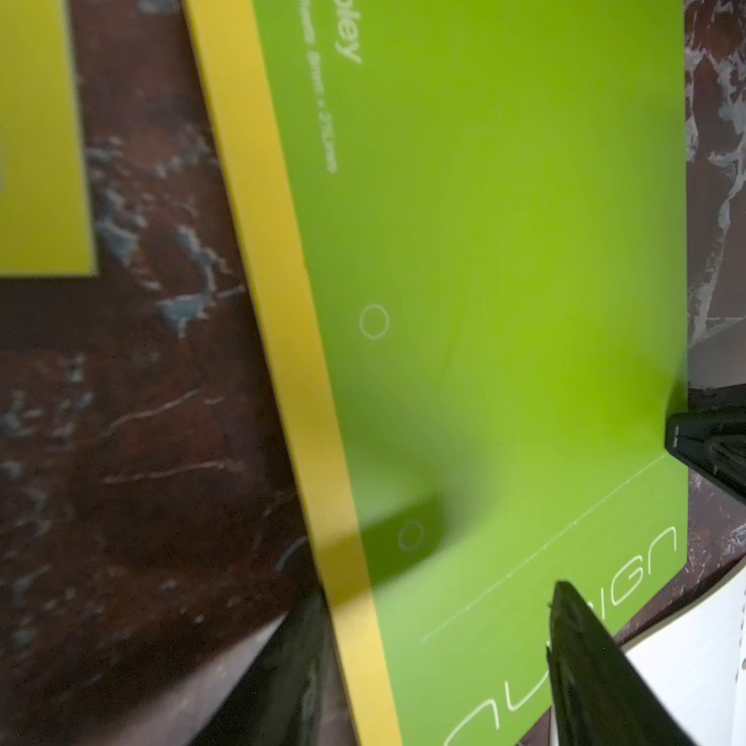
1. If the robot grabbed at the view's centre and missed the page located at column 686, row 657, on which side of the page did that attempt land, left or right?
Left.
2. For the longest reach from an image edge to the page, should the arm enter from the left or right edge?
Left.
